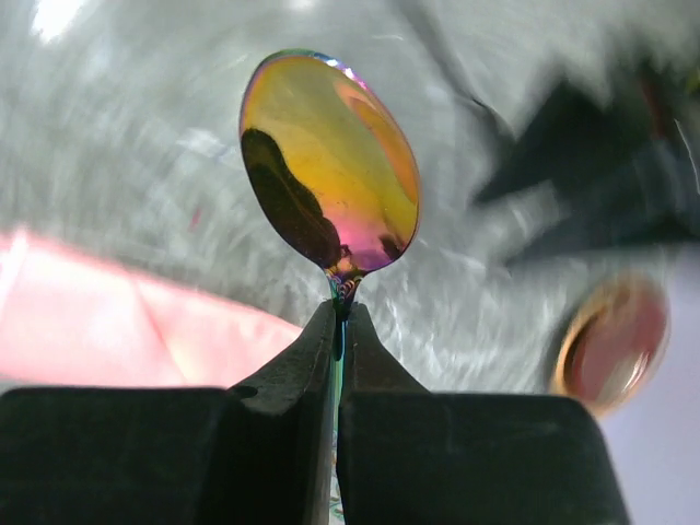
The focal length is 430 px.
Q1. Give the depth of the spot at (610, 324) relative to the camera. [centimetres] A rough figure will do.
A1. 48 cm.

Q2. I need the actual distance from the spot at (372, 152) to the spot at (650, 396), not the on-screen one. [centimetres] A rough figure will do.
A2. 60 cm.

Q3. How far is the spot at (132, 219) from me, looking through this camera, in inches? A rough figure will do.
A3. 11 in.

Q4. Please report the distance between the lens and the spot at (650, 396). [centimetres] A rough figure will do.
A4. 54 cm.

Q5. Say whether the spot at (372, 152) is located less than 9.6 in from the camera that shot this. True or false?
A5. True.

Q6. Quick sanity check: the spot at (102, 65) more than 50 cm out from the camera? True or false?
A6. False.

